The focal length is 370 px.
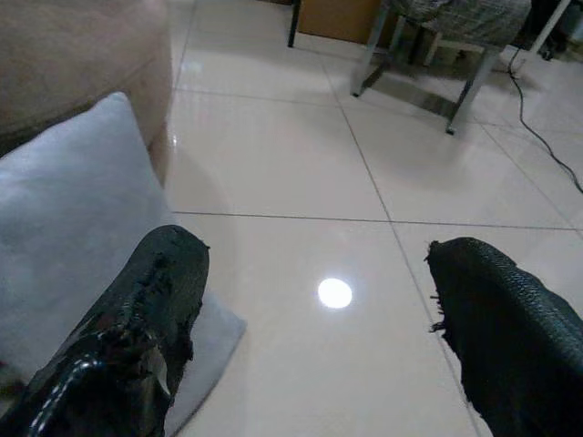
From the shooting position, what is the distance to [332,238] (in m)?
0.827

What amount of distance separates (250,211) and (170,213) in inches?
14.05

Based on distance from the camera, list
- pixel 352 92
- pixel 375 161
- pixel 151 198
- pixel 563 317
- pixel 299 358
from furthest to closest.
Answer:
pixel 352 92, pixel 375 161, pixel 299 358, pixel 151 198, pixel 563 317

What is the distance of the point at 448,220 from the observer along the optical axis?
3.054 ft

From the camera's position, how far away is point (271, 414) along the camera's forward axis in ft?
1.800

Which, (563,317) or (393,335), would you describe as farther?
(393,335)

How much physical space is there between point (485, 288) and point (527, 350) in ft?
0.048

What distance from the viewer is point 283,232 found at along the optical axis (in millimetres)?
813

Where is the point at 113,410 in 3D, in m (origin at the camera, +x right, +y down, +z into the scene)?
(-0.027, 0.030, 0.058)

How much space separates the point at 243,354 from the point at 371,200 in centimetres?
50.7

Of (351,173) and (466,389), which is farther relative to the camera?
(351,173)

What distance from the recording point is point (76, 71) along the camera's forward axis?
1.412ft

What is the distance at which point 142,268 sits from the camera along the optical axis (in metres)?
0.073

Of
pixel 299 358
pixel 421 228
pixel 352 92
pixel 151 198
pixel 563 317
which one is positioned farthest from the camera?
pixel 352 92

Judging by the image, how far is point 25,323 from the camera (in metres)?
0.307

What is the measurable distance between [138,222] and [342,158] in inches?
28.70

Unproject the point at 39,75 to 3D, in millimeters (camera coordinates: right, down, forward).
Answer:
(-264, -150, 394)

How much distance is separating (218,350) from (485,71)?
109.3 cm

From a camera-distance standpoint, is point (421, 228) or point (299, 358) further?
point (421, 228)

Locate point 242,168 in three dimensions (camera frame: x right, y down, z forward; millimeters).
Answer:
(-116, -119, 933)

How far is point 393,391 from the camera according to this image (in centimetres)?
60.9

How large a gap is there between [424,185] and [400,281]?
35.8 centimetres

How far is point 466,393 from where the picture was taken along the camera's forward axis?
82mm
